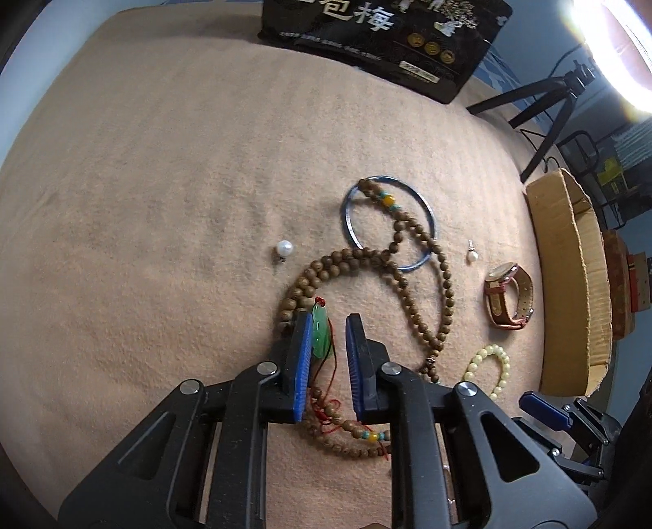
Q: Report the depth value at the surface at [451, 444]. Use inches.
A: 2
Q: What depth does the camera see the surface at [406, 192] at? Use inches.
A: 7
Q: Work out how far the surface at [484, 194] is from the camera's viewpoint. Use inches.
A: 8
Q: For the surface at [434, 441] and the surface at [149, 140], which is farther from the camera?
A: surface at [149, 140]
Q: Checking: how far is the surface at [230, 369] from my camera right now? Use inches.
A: 5
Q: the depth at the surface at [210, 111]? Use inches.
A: 6
